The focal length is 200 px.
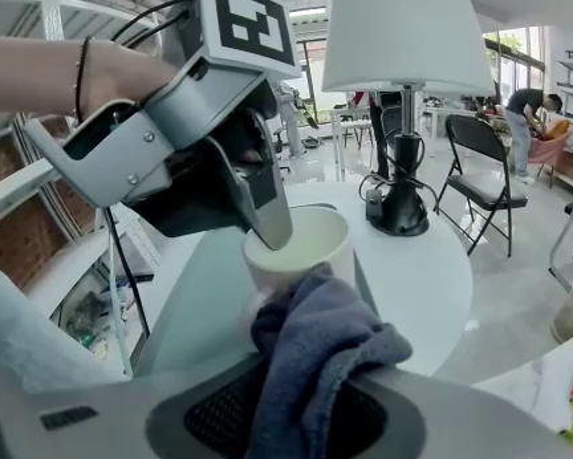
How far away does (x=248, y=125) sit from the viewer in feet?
0.376

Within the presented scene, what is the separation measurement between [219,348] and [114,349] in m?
1.019

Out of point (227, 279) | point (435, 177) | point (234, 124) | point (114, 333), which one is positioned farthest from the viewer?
point (435, 177)

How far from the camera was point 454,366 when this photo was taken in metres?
0.123

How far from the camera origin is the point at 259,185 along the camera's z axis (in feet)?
0.412

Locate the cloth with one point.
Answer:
(311,376)

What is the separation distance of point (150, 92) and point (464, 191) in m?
1.371

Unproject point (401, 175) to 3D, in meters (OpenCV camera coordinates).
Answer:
(0.161, -0.079, 0.262)

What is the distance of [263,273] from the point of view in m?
0.131

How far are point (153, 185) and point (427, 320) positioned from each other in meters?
0.241

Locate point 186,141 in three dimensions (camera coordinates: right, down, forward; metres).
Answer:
(-0.046, -0.042, 0.085)

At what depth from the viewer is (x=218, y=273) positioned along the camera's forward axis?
0.265m

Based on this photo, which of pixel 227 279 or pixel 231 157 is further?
pixel 227 279

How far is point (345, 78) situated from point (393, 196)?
176 mm

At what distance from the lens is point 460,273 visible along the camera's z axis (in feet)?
0.635

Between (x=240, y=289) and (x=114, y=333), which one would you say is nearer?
(x=240, y=289)

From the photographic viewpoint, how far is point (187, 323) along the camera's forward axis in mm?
198

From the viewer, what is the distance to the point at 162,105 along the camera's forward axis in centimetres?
7.4
